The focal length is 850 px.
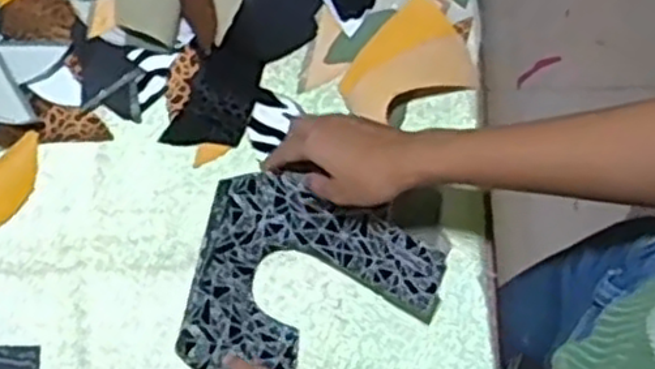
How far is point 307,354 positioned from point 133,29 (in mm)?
305

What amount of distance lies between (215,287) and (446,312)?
0.186 meters

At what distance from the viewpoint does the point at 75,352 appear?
2.241 ft

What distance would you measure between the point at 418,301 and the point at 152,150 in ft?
0.842

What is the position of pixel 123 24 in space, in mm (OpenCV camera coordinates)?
(-171, -135, 720)

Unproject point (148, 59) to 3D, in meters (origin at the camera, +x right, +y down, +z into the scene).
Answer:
(-0.152, -0.107, 0.728)

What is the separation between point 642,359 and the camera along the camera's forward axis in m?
0.331

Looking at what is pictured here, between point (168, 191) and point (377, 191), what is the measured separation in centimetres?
20.3

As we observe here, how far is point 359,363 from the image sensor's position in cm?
67.8

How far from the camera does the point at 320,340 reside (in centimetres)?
68.1

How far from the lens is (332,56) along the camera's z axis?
0.738 metres

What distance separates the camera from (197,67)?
72.5 centimetres

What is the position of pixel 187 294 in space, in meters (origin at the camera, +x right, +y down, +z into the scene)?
(-0.112, 0.087, 0.688)

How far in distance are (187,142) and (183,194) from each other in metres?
0.044

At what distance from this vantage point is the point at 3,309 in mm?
690

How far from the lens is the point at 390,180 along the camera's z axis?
0.587 metres

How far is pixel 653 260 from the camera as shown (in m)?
0.499
